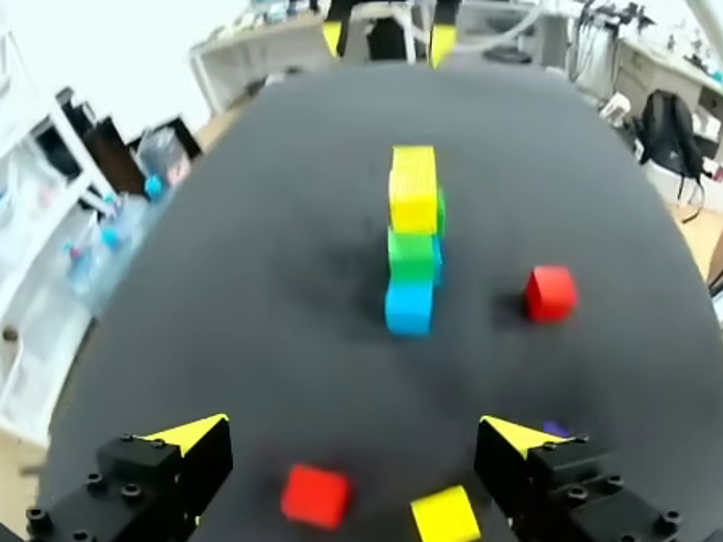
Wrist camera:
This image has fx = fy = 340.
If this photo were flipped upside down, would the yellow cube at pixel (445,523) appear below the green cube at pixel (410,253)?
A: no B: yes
A
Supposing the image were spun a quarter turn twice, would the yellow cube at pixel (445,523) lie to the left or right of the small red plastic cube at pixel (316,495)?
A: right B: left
B
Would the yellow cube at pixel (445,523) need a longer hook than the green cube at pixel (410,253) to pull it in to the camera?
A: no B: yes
A
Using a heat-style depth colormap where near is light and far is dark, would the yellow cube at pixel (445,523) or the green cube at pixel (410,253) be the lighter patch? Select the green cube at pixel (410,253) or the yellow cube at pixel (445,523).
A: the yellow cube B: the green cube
A
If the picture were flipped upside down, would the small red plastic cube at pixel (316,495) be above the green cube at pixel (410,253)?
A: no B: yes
B
